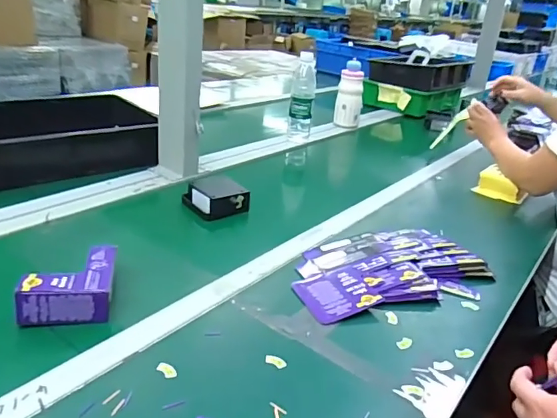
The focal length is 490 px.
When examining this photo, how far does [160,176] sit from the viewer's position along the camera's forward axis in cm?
96.9

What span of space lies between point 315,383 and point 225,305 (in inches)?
6.31

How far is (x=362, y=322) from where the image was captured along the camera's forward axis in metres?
0.621

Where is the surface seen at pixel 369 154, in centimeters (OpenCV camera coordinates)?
(32.6, -19.4, 172.3)

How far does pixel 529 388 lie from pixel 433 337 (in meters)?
0.118

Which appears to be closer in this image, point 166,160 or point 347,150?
point 166,160

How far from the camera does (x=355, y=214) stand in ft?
2.993

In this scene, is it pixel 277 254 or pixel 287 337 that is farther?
pixel 277 254

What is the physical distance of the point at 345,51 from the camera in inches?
85.52

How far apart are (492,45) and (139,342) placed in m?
2.206

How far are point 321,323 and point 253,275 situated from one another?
0.414 feet

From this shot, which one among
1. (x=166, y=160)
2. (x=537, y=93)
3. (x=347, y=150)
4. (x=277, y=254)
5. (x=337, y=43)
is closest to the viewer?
(x=277, y=254)

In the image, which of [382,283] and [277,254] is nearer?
[382,283]

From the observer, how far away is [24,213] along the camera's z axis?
0.815 meters

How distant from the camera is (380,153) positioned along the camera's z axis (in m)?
1.708

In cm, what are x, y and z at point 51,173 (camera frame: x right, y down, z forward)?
(-41.8, -6.6, 92.5)

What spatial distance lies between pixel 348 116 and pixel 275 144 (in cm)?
28.7

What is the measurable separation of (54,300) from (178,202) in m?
0.347

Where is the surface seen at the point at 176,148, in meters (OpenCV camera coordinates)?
(-0.200, -0.118, 0.970)

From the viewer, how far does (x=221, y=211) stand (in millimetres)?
855

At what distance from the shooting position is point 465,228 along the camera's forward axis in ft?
3.436

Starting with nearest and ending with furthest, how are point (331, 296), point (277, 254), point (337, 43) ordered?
point (331, 296), point (277, 254), point (337, 43)

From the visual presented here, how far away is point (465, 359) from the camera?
1.866 ft
